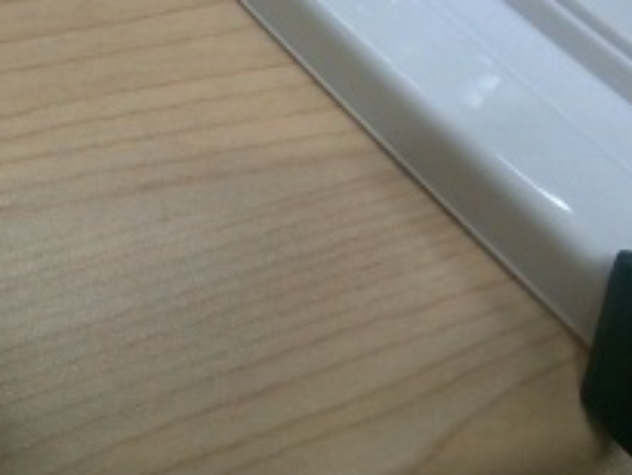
pixel (x=491, y=334) distance to camera ... 10.9 centimeters
pixel (x=519, y=44) to pixel (x=124, y=235) depth separation ... 2.4 centimeters
distance camera to pixel (x=7, y=202) ... 10.4 centimeters
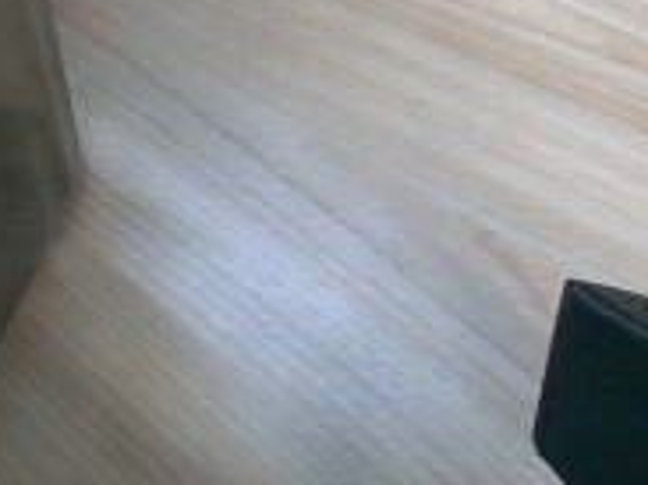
pixel (x=511, y=387) distance to camera ... 14.2 centimeters
distance camera to pixel (x=380, y=263) ... 15.3 centimeters
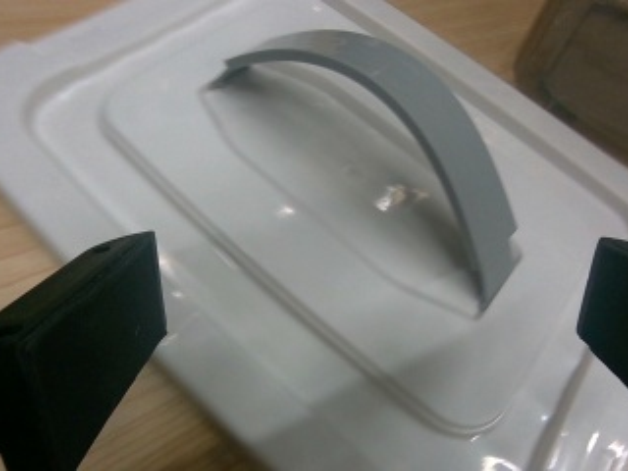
pixel (x=489, y=73) distance to camera ... 18.7 centimeters
distance camera to pixel (x=399, y=159) ... 16.8 centimeters
